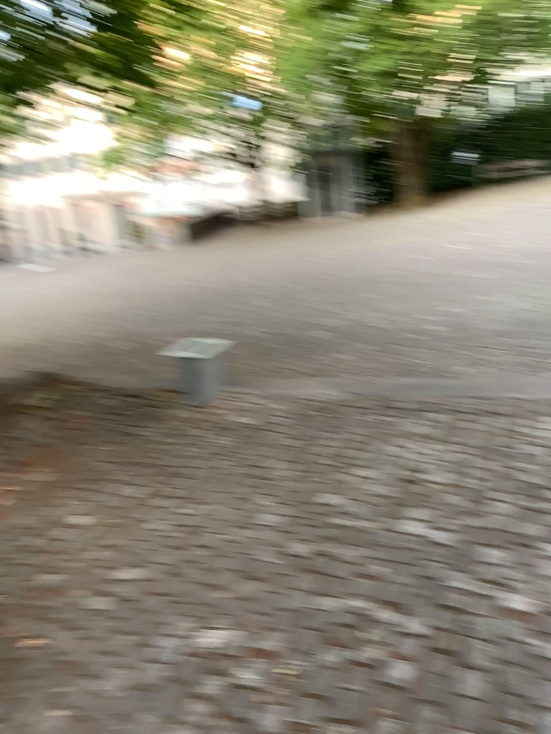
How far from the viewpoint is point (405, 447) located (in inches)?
129

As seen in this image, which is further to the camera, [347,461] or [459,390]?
[459,390]

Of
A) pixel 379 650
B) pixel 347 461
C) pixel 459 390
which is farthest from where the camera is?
pixel 459 390

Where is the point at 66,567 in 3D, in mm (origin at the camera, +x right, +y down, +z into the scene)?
(-881, 849, 2557)

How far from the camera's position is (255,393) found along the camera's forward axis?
14.4 ft

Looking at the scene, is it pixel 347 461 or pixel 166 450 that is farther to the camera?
pixel 166 450

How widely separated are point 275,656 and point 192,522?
97 centimetres

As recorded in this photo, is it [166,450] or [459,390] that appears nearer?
[166,450]

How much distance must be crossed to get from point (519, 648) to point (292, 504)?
3.95ft

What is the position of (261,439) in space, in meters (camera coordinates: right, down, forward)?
(-0.09, 0.44, 3.61)

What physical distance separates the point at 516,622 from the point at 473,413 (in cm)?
176

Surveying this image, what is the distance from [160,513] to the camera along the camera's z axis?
9.55ft

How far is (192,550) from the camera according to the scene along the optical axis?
8.42ft

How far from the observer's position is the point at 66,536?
281cm

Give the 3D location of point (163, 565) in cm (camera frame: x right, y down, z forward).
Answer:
(-46, 82, 249)

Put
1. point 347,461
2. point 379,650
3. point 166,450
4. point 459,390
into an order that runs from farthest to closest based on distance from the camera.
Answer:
1. point 459,390
2. point 166,450
3. point 347,461
4. point 379,650

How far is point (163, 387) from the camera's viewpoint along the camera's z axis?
4.64m

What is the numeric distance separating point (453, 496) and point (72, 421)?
8.62ft

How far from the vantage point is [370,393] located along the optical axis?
410 centimetres

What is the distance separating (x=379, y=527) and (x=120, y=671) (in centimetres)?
114

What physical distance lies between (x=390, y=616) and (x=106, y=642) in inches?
38.3

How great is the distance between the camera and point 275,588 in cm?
226

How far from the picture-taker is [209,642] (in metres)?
2.03
